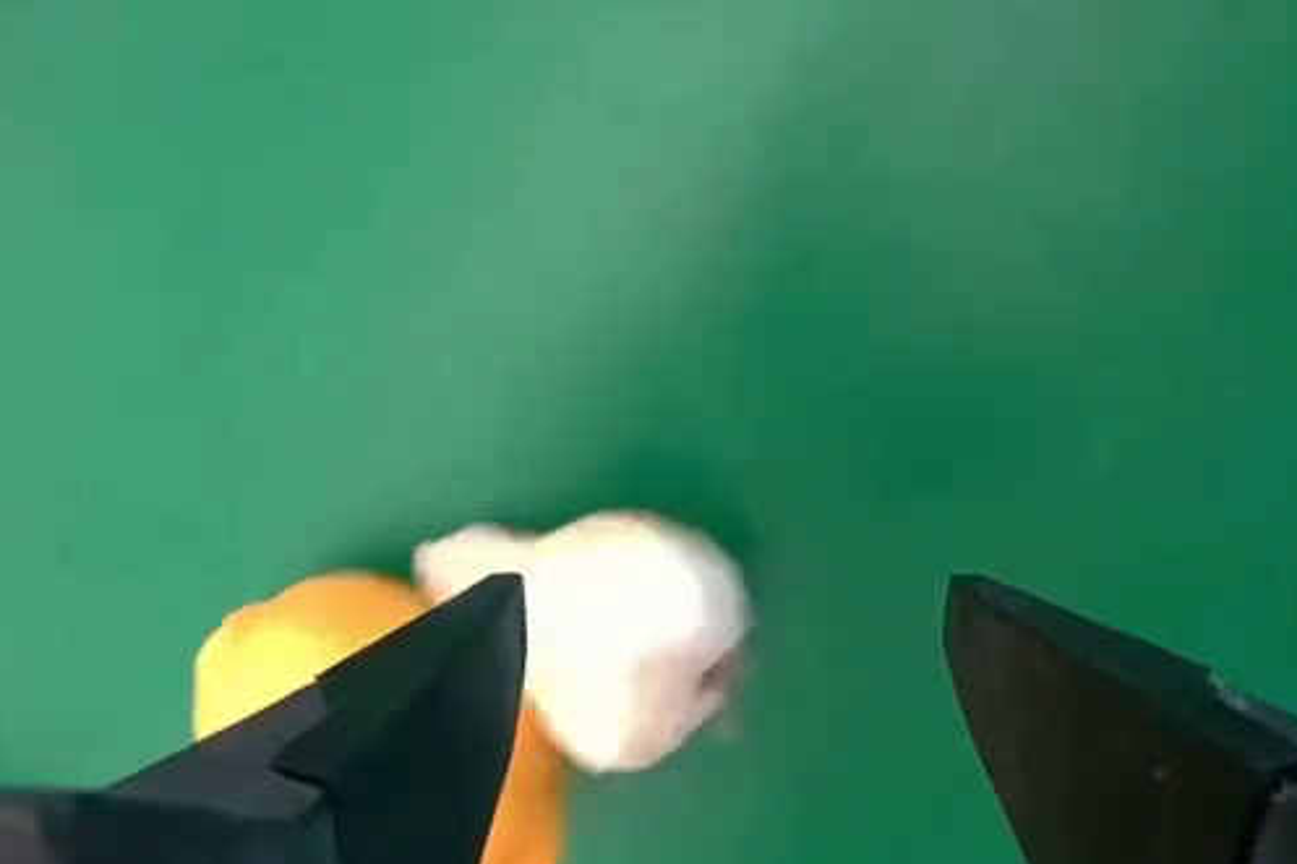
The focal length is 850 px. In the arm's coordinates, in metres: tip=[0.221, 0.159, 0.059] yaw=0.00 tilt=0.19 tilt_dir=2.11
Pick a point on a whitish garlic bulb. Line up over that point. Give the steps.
Whitish garlic bulb: pixel (606, 640)
Spot straight below the gripper: (749, 511)
Error right in the image: about -0.024 m
Error up in the image: about -0.015 m
Image right, in the arm's axes = (cos(yaw), sin(yaw)) = (cos(0.00), sin(0.00)) = (1.000, 0.000)
Image up, in the arm's axes = (-sin(yaw), cos(yaw)) = (0.000, 1.000)
Move = error right * image right + error up * image up = -0.024 * (1.000, 0.000) + (-0.015) * (0.000, 1.000) = (-0.024, -0.015) m
Target = tip + move = (0.221, 0.159) + (-0.024, -0.015) = (0.197, 0.144) m
Length of the move = sqrt((-0.024)^2 + (-0.015)^2) = 0.028 m
Lined up already (within 0.02 m)? 0.028 >= 0.02, so no
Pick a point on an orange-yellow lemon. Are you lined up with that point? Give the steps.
Orange-yellow lemon: pixel (280, 653)
Spot straight below the gripper: (749, 511)
Error right in the image: about -0.083 m
Error up in the image: about -0.019 m
Image right, in the arm's axes = (cos(yaw), sin(yaw)) = (cos(0.00), sin(0.00)) = (1.000, 0.000)
Image up, in the arm's axes = (-sin(yaw), cos(yaw)) = (0.000, 1.000)
Move = error right * image right + error up * image up = -0.083 * (1.000, 0.000) + (-0.019) * (0.000, 1.000) = (-0.083, -0.019) m
Target = tip + move = (0.221, 0.159) + (-0.083, -0.019) = (0.138, 0.140) m
Length of the move = sqrt((-0.083)^2 + (-0.019)^2) = 0.085 m
Lined up (within 0.02 m)? 0.085 >= 0.02, so no
